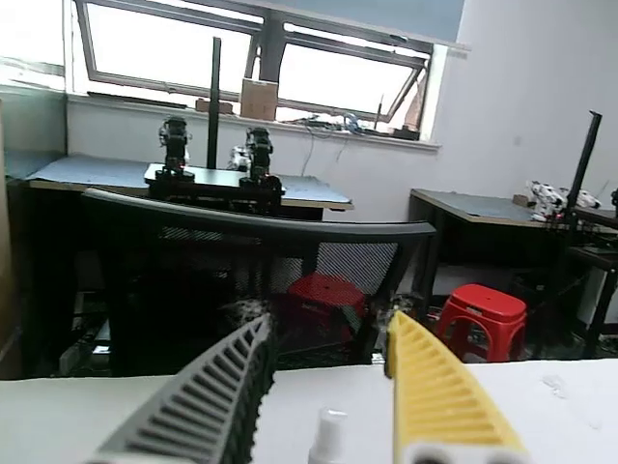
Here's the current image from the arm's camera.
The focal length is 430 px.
the spot at pixel 415,200 z distance from camera (feet): 9
the spot at pixel 546,166 distance from lens (feet): 9
depth gap the spot at pixel 311,81 vs the spot at pixel 84,138 (feet): 1
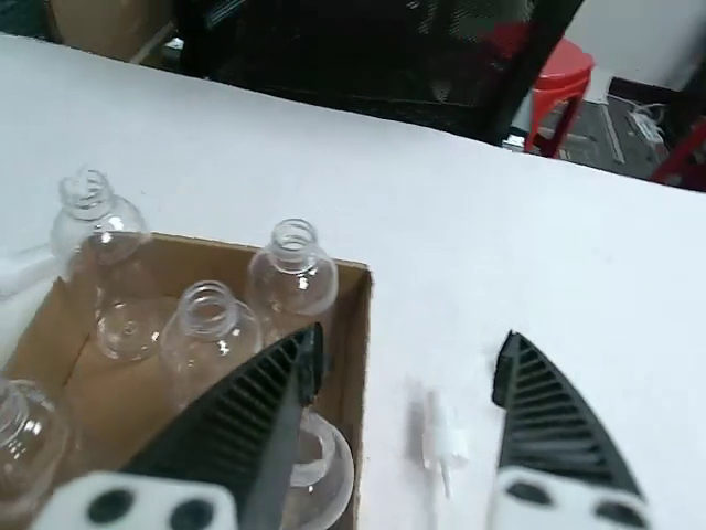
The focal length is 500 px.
the spot at pixel 611,115 z distance from camera (feet): 6
the spot at pixel 87,339 distance from lens (feet): 1
depth gap the spot at pixel 597,44 vs the spot at pixel 441,27 (feet): 4
